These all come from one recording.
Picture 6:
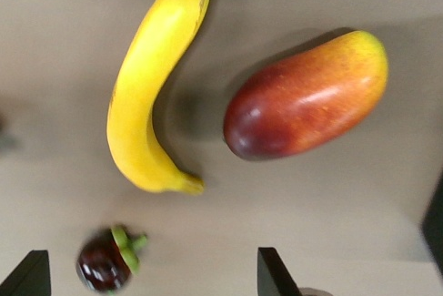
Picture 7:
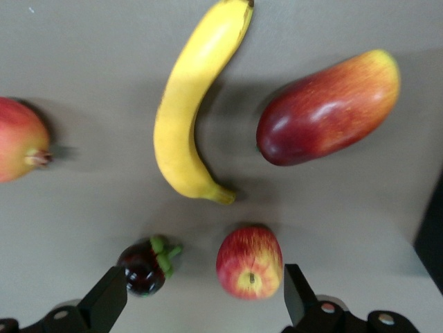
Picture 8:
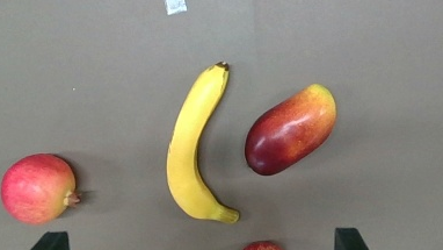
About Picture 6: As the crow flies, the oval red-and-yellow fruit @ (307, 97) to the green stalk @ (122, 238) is 10 inches.
